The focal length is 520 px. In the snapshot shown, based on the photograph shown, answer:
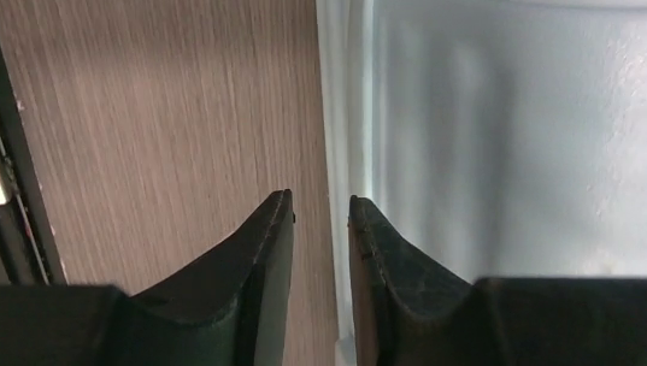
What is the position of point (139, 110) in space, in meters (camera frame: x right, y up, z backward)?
(-0.109, 0.043, -0.305)

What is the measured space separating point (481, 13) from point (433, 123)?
3.9cm

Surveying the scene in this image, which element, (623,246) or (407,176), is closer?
(623,246)

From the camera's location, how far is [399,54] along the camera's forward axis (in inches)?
6.67

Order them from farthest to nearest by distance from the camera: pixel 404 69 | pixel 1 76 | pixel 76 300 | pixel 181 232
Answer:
pixel 181 232 > pixel 1 76 > pixel 404 69 > pixel 76 300

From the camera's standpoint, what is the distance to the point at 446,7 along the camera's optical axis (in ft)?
0.492

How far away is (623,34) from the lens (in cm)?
12.1

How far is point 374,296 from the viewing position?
82 mm

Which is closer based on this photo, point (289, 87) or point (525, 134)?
point (525, 134)

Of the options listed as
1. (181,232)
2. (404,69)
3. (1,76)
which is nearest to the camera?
(404,69)

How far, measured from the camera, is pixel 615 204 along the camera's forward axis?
145 mm

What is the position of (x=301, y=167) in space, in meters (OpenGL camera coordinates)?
(-0.015, 0.011, -0.355)

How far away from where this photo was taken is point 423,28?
15.8 cm

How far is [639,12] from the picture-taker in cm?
11.8

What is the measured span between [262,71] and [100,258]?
161 mm

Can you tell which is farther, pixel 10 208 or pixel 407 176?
pixel 10 208

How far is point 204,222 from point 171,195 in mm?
30

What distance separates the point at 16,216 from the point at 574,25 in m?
0.316

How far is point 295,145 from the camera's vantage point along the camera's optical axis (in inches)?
13.60

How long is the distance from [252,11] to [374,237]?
22.5 centimetres

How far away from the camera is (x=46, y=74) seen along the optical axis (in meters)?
0.281

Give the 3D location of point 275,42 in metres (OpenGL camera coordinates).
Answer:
(-0.029, 0.085, -0.310)

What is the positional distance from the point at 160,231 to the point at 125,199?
0.033 meters
